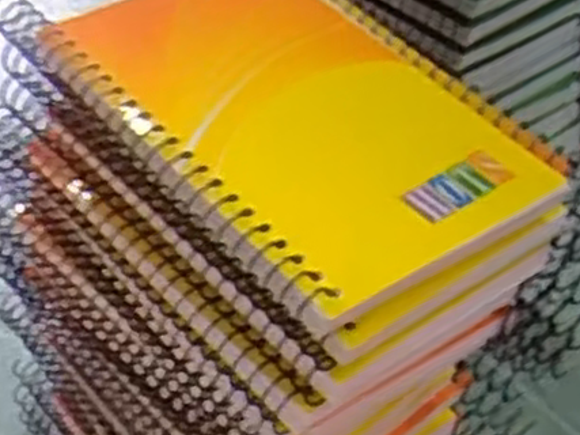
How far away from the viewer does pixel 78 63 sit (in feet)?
0.914

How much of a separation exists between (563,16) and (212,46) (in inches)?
7.39

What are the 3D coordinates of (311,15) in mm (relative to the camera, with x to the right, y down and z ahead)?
(6, -60, 305)

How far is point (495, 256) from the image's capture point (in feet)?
0.836

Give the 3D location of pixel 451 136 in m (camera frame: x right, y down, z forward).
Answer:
(0.042, -0.021, 0.270)

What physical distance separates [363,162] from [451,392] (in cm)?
11.6

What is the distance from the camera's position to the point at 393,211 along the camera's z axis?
25.1cm

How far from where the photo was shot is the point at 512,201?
0.254m

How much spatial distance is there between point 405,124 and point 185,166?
0.061 metres

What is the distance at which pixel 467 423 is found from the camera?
0.347 m

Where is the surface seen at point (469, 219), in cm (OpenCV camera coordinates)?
(4.4, 0.1, 24.9)

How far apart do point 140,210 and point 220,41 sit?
0.056 metres

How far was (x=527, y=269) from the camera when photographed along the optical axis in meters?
0.281

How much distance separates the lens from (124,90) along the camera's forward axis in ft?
0.893

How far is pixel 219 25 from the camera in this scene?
0.977 feet

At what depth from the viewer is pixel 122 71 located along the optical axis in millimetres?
278
